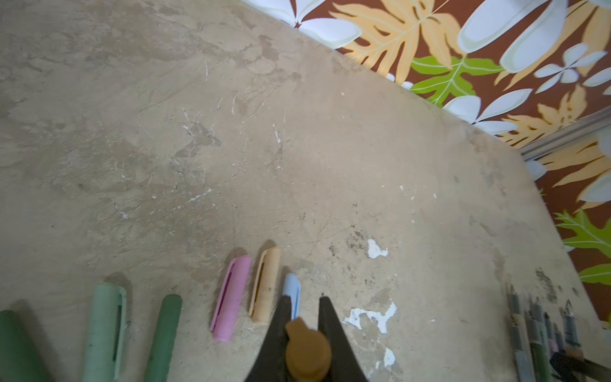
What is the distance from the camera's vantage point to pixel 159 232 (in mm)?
170

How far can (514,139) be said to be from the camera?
0.600m

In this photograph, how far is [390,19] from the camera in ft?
1.234

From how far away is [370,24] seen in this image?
0.384m

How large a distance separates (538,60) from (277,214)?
58.6 cm

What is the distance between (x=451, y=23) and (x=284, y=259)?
46.6 centimetres

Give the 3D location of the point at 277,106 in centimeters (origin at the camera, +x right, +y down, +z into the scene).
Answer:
(-3.5, -9.9, 27.5)

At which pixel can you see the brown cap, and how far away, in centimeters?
(307,350), 6.3 centimeters

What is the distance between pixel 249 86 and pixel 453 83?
45.5 centimetres

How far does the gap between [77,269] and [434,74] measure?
0.599m

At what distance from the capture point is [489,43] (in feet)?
1.304

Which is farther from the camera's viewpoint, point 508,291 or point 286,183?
point 508,291

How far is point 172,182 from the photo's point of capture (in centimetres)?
18.9

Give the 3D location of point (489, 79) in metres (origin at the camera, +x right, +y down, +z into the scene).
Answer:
(0.395, -0.218, 0.457)

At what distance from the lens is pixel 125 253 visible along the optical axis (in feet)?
0.515

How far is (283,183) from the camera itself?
0.235 meters

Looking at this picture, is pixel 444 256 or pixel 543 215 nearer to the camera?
pixel 444 256

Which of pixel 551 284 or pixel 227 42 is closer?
pixel 227 42
